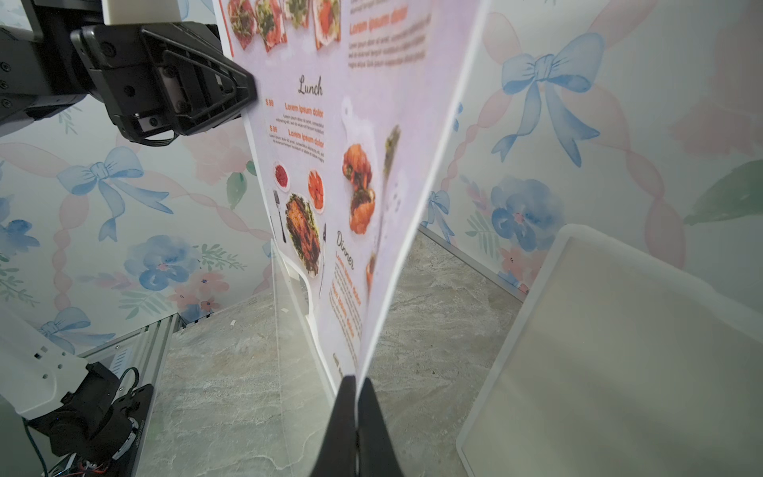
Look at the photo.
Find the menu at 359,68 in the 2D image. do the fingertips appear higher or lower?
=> lower
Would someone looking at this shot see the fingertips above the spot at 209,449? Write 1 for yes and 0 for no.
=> 1
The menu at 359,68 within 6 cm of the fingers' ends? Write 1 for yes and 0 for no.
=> 0
